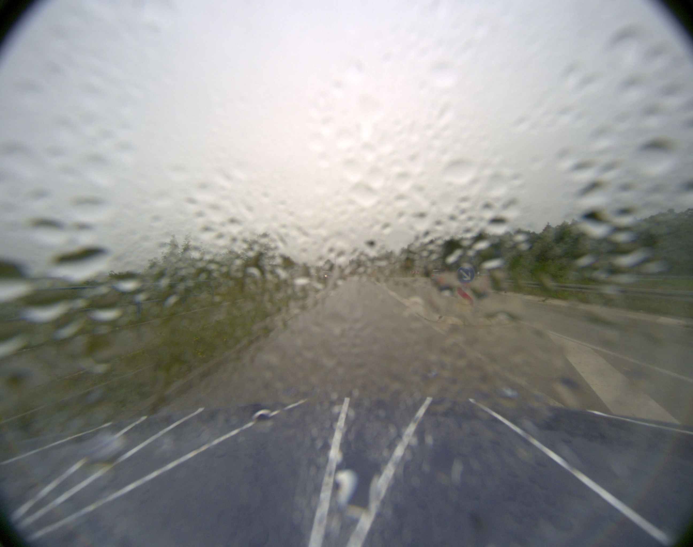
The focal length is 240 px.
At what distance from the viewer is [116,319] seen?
7403mm

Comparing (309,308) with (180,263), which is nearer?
(309,308)

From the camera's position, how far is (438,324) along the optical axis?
7.42 m

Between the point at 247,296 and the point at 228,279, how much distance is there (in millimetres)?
9822

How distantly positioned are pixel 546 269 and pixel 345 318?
30202mm

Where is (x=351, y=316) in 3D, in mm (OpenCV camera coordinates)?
(141, 1576, 9469)

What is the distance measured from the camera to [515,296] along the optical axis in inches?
600

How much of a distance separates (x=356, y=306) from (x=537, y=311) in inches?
307

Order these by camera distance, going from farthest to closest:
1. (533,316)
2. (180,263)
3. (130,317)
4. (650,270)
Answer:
(650,270), (180,263), (533,316), (130,317)

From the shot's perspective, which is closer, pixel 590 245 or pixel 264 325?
pixel 264 325

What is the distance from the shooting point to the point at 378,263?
5018 cm

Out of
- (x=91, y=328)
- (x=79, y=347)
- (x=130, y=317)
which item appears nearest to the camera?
(x=79, y=347)

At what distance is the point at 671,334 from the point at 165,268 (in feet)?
68.5

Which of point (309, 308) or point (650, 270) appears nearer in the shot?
point (309, 308)

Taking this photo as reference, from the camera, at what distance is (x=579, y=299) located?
11.8m

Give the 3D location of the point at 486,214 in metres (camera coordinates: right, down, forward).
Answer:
(4.03, -1.79, 7.06)

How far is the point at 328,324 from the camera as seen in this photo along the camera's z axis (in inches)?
318

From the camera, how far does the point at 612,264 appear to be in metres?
53.9

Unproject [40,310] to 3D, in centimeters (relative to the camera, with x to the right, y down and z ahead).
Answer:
(-1186, 133, 939)

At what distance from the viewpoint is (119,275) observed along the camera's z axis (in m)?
14.4

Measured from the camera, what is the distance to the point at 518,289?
54.9 feet

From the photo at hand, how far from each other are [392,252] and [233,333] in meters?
26.3

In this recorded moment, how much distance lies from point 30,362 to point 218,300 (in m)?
8.28
